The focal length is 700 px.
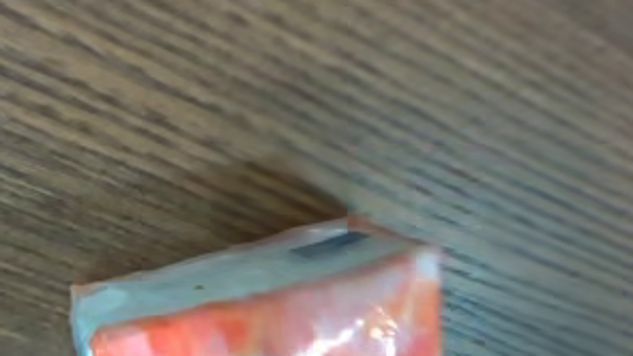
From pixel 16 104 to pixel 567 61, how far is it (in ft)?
0.318

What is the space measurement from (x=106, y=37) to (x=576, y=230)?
97 mm

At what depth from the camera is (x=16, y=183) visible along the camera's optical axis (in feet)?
0.336

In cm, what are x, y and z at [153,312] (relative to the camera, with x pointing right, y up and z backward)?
(-2.2, -1.8, -8.9)

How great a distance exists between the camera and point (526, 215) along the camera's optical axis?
0.140 metres

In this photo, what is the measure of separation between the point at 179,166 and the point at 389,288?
1.55 inches

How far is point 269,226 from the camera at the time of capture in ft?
0.393

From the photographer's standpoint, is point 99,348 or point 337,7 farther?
point 337,7

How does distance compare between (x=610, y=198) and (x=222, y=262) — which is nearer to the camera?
(x=222, y=262)

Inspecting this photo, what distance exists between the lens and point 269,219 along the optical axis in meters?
0.119

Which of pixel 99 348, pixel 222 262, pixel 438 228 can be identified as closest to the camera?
pixel 99 348

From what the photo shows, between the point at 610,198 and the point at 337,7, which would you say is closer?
the point at 337,7

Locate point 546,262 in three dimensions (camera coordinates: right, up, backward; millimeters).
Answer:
(44, -17, -144)

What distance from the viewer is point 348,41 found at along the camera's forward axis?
120 mm

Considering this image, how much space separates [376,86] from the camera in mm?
123

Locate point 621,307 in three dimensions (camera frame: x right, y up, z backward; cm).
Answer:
(6.2, -2.7, -15.3)

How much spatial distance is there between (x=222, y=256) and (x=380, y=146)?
3.4cm

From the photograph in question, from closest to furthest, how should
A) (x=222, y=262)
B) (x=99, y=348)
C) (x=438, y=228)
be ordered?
1. (x=99, y=348)
2. (x=222, y=262)
3. (x=438, y=228)

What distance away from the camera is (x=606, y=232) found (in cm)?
14.8

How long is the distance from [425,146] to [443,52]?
0.053 ft

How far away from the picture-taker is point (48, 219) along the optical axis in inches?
4.14

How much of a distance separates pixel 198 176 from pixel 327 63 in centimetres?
2.8

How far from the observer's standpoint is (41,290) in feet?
0.349
